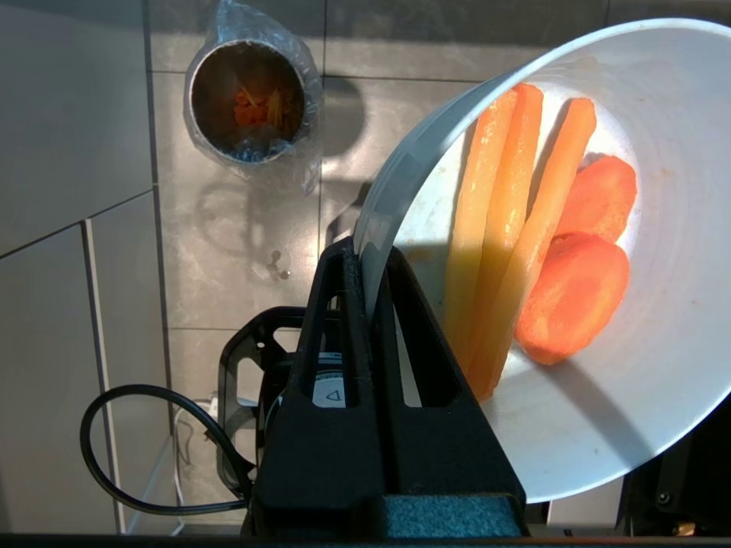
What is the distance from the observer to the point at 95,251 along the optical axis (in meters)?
0.73

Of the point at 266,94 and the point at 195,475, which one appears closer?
the point at 266,94

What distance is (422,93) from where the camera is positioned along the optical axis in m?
1.09

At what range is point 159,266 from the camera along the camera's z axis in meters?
1.15

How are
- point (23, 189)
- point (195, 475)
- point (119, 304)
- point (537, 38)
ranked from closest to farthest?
1. point (23, 189)
2. point (119, 304)
3. point (537, 38)
4. point (195, 475)

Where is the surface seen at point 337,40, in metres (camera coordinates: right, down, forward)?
(-0.060, -0.487, 1.036)

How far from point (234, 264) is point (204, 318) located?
0.536 ft

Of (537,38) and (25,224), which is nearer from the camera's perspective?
(25,224)

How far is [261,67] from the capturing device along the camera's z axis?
2.972ft

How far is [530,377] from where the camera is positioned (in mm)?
217

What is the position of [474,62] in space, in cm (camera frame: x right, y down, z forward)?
(22.8, -45.2, 108.5)

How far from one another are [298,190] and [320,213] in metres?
0.27

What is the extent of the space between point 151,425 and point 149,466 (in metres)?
0.09

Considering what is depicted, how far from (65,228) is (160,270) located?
533mm

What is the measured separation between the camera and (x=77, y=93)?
2.089 ft

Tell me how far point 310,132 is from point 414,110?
0.36 m

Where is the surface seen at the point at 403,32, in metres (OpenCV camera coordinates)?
(0.076, -0.504, 1.048)

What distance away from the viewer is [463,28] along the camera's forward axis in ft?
3.48

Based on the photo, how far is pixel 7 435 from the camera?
0.51 m

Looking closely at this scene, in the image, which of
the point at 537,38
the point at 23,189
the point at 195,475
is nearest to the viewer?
the point at 23,189

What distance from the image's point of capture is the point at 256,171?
2.745ft

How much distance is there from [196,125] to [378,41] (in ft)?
1.53

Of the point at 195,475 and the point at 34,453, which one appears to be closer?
the point at 34,453
